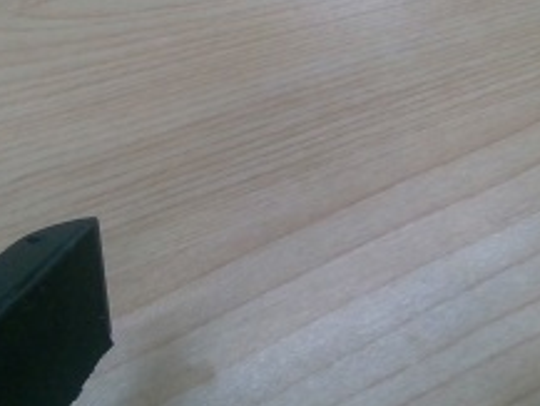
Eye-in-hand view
I need to know which is nearer the camera, the spot at pixel (362, 3) or the spot at pixel (240, 377). spot at pixel (240, 377)
How far off is the spot at pixel (362, 3) from the spot at pixel (240, 377)? (in millimeters) Number only. 116
Measure the straight-line distance from the spot at pixel (65, 255) to the spot at pixel (289, 349). (in millimeters) Number only. 58
Measure the straight-line distance from the spot at pixel (476, 310) to the spot at pixel (8, 379). (in millimeters) Number only. 94
I'd like the distance from the camera to the spot at pixel (65, 255). (in millimeters) Number only. 76
The spot at pixel (8, 379) — depth? (in millimeters) Number only. 66
Check if the spot at pixel (289, 349) is closer to camera than the spot at pixel (135, 23). yes
